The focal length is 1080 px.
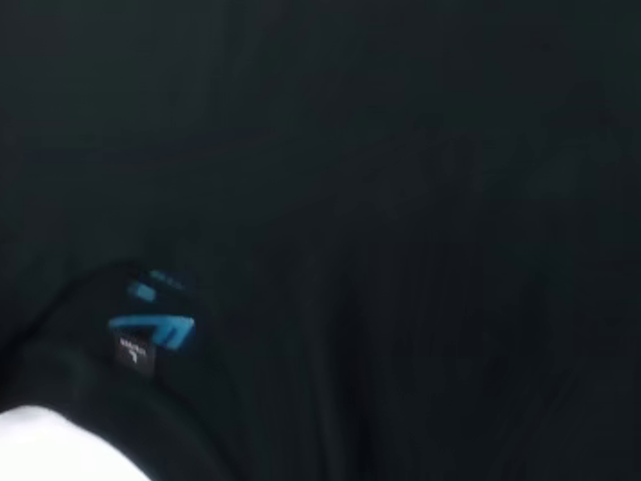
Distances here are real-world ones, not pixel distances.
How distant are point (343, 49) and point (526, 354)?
4.58 inches

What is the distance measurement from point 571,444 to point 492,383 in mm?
27

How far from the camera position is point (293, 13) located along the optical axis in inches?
13.94

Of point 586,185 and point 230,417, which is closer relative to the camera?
point 586,185

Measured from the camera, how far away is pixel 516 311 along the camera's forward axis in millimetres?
280

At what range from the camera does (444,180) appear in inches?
11.91

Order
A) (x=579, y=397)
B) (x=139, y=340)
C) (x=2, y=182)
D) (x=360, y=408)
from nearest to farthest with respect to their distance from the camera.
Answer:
(x=579, y=397) < (x=360, y=408) < (x=139, y=340) < (x=2, y=182)

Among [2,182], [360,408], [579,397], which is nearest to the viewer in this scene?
[579,397]

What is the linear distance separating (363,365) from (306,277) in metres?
0.036

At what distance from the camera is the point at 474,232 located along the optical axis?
293 millimetres

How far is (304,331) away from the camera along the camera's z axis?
32.9 centimetres

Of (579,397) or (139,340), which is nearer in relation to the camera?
(579,397)

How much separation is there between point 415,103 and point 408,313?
2.41 inches

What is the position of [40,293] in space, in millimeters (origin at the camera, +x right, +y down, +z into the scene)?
(-107, 20, 426)

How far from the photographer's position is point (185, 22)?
39.1 cm

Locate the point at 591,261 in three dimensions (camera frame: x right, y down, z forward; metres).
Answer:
(0.067, 0.005, 0.268)

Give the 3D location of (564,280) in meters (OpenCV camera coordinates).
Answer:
(0.062, 0.010, 0.272)

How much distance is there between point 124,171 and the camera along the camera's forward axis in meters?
0.402

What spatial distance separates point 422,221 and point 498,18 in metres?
0.060

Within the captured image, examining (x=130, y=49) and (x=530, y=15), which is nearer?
(x=530, y=15)

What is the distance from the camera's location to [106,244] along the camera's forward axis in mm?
402

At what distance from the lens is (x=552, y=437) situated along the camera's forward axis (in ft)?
0.880

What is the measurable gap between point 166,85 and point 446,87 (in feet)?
0.415
